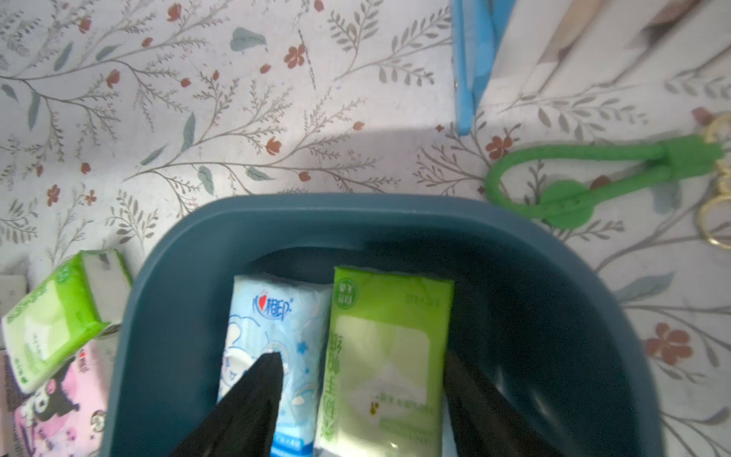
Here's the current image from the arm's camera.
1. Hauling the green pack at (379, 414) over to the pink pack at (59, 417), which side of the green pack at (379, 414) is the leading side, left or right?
left
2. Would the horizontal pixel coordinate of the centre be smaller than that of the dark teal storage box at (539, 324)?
yes
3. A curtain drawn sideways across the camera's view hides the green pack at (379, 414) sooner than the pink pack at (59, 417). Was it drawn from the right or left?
right
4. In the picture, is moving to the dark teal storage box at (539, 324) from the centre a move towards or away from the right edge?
towards
